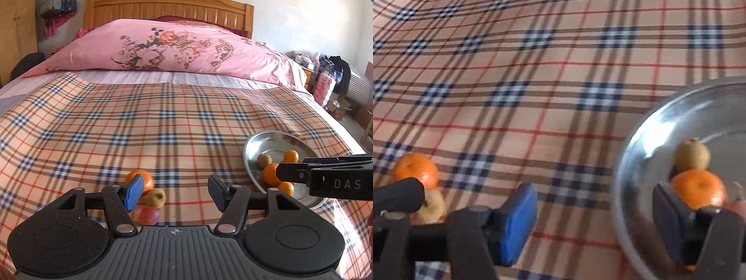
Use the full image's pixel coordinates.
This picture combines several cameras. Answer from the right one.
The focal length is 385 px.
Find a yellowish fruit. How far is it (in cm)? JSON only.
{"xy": [691, 154], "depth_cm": 27.8}
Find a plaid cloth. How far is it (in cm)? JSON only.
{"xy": [547, 61], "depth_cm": 42.3}
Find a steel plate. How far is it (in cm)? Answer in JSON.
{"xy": [742, 122], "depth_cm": 31.0}
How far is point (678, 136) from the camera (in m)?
0.308
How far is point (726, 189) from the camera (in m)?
0.275
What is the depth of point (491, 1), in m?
0.567
